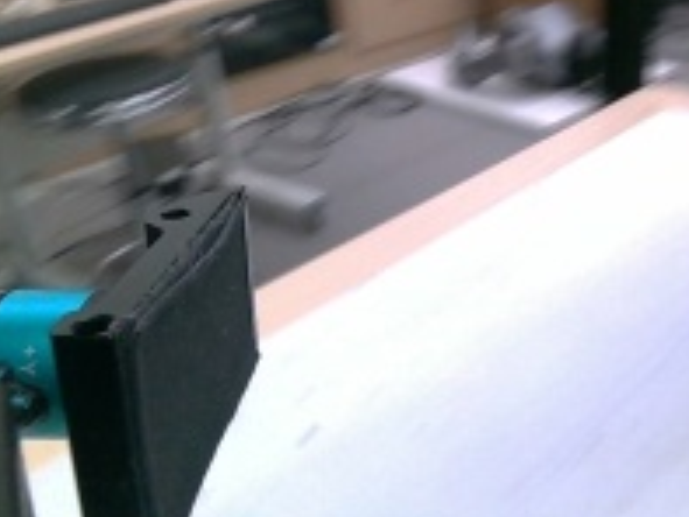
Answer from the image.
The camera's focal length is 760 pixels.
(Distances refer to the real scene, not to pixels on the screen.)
Next, the distance between the spot at pixel [498, 277] and the spot at pixel [571, 158]. Answer in a sentence.
Answer:
Going straight from the spot at pixel [498, 277] to the spot at pixel [571, 158] covers 8.1 inches.
From where the camera stands, is the spot at pixel [557, 99] or the spot at pixel [498, 277] closer? Answer in a sentence.
Answer:
Measured from the camera, the closer of the spot at pixel [557, 99] and the spot at pixel [498, 277] is the spot at pixel [498, 277].
Between the spot at pixel [571, 158] and the spot at pixel [410, 249], which is further from where the shot was taken? Answer in a sentence.
Answer:
In terms of distance to the camera, between the spot at pixel [410, 249] and the spot at pixel [571, 158] the larger belongs to the spot at pixel [571, 158].
Of the spot at pixel [134, 221] and the spot at pixel [571, 504], is the latter farther from the camera? Write 1 for yes and 0 for no.
Answer:
0
How distant is the spot at pixel [571, 504] from the spot at pixel [410, 249]? Answer in a sentence.
Answer:
The direct distance between the spot at pixel [410, 249] and the spot at pixel [571, 504] works out to 10.2 inches.
What's the z-distance of the spot at pixel [550, 82] from the camera? Answer in a sentence.
Answer:
As far as I can tell, the spot at pixel [550, 82] is 100.6 inches from the camera.
